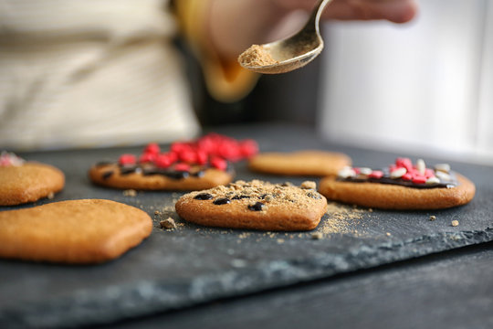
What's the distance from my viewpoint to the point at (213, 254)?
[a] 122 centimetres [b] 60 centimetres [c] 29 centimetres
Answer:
[c]
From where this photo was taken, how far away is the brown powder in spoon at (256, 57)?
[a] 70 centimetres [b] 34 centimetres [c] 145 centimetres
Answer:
[b]
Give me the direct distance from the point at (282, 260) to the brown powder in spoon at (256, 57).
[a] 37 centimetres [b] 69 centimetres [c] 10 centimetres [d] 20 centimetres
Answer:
[c]
